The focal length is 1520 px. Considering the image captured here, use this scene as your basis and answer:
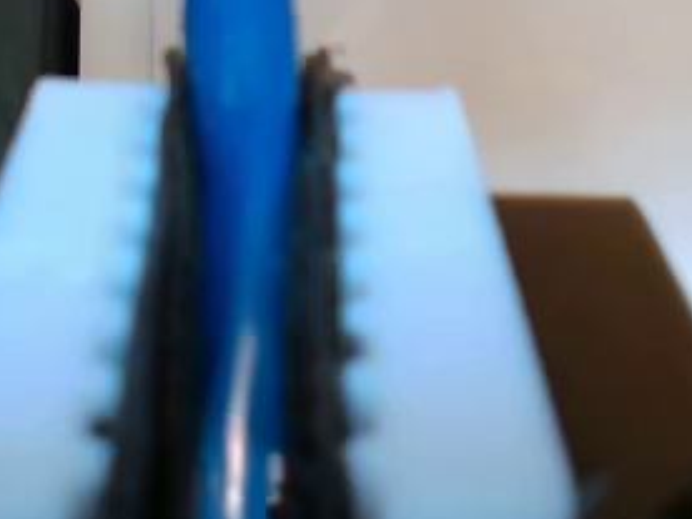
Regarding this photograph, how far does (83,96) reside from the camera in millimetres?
105

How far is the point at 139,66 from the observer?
2092mm

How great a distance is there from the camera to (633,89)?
2.002 metres

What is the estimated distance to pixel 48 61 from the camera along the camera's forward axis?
6.496 ft

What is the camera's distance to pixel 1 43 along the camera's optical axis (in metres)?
1.718

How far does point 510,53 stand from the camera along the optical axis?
204.2cm

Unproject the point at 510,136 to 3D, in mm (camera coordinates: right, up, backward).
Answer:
(213, 159, -1984)

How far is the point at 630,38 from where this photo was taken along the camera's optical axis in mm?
2035

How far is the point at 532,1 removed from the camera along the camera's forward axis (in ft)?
6.806

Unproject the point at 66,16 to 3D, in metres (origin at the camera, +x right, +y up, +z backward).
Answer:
(-0.405, 0.352, -2.180)

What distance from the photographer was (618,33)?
6.697 ft

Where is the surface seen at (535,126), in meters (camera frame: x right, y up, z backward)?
(0.246, 0.173, -1.988)
